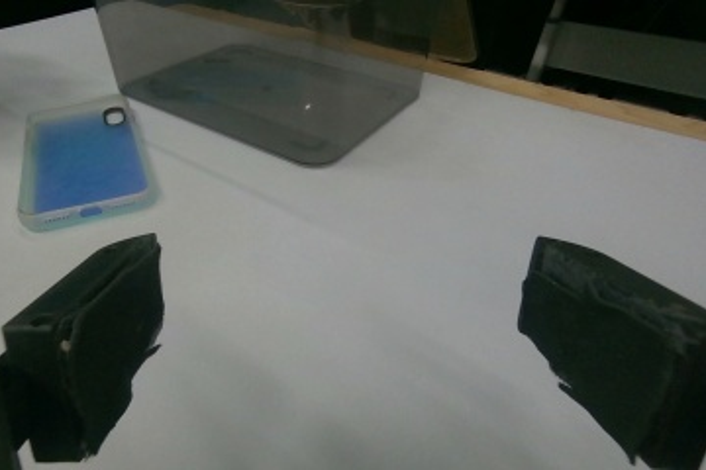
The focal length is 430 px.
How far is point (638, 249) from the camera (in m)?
0.226
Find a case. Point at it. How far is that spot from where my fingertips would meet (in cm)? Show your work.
Where the fingertips would meet: pixel (330, 267), depth ≈ 11.2 cm
Case: pixel (83, 161), depth ≈ 28.7 cm
Forward = object depth − fingertip depth = 28.7 − 11.2 = 17.5 cm
Right of the fingertips ≈ -15.3 cm
Down from the fingertips ≈ -5.9 cm
Straight-line distance = √(forward² + right² + down²) = √(17.5² + (-15.3)² + (-5.9)²) = 24.0 cm
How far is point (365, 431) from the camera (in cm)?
15.5
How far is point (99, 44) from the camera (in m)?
0.472
